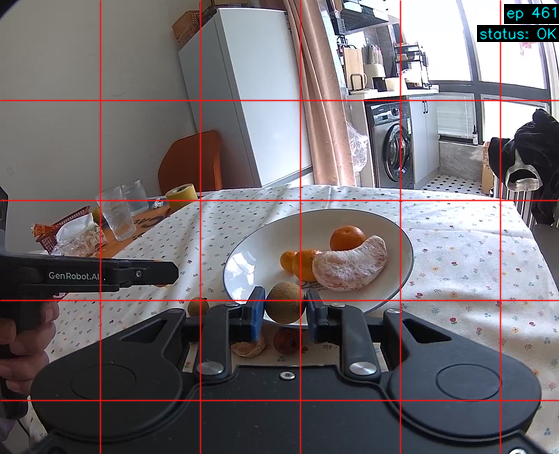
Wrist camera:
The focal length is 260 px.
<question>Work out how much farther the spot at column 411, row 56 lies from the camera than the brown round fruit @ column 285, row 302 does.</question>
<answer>1.889 meters.</answer>
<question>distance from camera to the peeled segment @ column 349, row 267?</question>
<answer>0.257 meters.</answer>
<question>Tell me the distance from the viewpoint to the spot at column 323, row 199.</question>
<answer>0.501 meters.</answer>
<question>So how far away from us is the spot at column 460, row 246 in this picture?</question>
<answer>0.279 meters.</answer>
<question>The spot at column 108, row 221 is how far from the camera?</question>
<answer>0.530 meters.</answer>
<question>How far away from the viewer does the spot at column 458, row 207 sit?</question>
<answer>0.368 meters.</answer>
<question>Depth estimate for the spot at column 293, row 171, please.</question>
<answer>1.259 meters.</answer>
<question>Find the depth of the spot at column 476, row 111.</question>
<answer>1.874 meters.</answer>
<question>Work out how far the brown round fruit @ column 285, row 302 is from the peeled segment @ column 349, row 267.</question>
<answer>0.145 meters.</answer>
